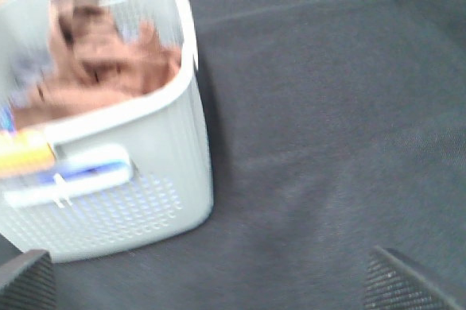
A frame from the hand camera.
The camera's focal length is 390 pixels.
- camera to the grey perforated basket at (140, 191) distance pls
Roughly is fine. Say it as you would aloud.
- Three hundred sixty-nine millimetres.
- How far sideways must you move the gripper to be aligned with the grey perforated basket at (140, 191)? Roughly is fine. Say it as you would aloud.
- Left by sixty-two millimetres.
